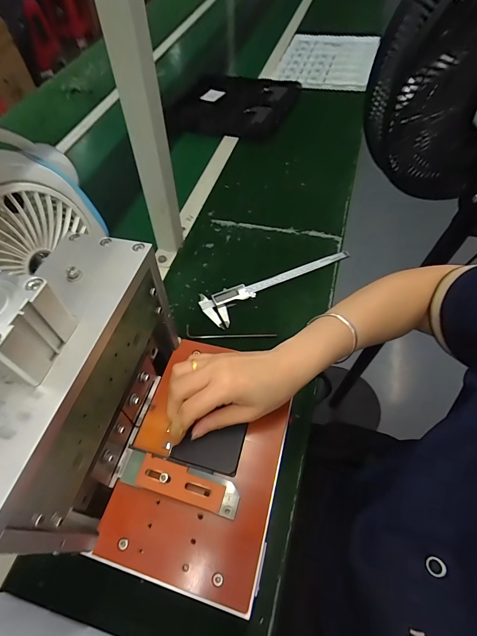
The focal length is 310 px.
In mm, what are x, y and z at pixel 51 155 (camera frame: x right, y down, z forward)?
(-234, -192, 401)

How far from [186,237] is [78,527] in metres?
0.537

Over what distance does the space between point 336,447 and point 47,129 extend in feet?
3.822

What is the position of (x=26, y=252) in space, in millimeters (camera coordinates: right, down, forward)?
(-260, -73, 370)

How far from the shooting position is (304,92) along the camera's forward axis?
110.4 centimetres

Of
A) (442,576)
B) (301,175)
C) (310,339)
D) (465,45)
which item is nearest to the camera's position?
(442,576)

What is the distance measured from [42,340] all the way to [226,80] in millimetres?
1106

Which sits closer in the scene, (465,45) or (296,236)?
(465,45)

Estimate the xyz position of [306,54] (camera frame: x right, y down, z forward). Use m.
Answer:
(0.217, -0.871, 1.278)

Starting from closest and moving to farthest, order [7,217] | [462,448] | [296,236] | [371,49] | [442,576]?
[442,576] < [462,448] < [7,217] < [296,236] < [371,49]

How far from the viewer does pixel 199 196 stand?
0.758 meters

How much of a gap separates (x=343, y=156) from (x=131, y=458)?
2.627ft

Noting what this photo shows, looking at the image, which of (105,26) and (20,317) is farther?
(105,26)

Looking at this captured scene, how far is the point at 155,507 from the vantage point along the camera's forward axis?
246 mm

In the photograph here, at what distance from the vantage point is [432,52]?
1.865ft

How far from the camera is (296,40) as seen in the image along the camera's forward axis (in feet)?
4.411

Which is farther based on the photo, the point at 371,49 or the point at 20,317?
the point at 371,49

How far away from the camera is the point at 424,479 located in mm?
237

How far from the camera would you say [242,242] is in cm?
65.0

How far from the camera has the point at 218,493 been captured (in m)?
0.245

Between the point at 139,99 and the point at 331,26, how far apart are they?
1.689m

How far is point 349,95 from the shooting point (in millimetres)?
1107

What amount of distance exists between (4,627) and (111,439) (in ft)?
0.589
